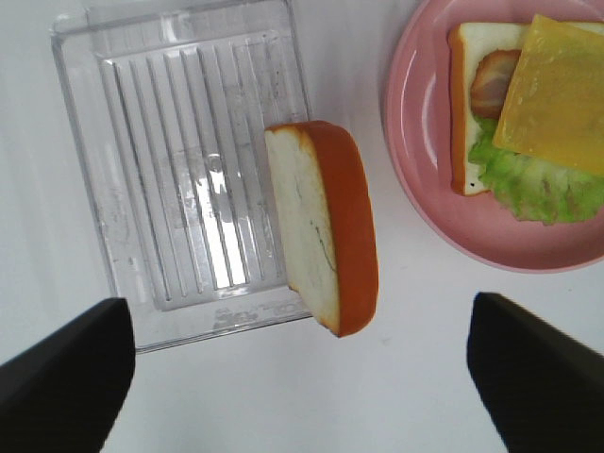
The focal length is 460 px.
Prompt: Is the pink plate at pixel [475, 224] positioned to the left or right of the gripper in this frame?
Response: right

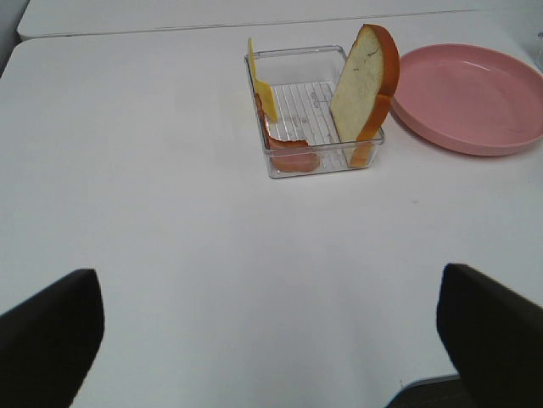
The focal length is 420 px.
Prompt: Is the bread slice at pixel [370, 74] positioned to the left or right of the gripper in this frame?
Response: right

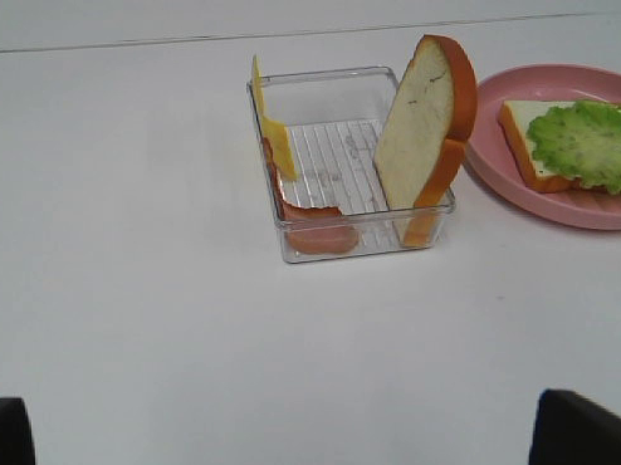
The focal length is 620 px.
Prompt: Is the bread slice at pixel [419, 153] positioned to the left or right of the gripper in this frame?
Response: right

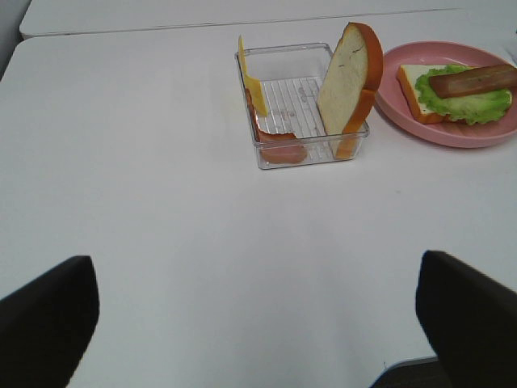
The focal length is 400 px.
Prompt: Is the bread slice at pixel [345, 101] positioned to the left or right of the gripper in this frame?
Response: right

